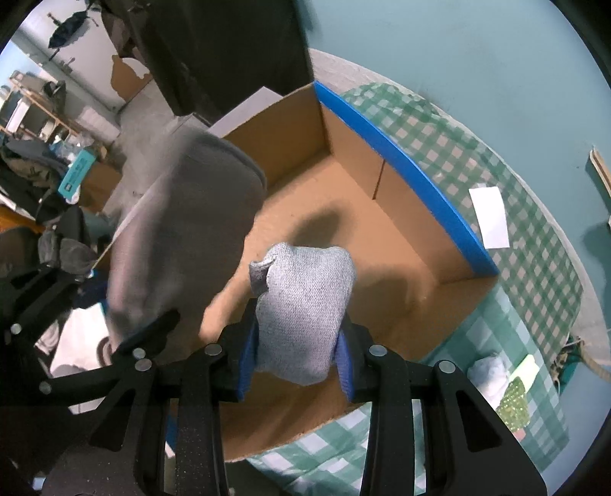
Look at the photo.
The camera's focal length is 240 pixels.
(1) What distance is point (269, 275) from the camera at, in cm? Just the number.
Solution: 10.0
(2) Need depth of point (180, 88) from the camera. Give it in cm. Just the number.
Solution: 66.4
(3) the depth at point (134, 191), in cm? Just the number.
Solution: 129.9
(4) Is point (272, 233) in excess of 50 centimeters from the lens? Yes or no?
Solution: No
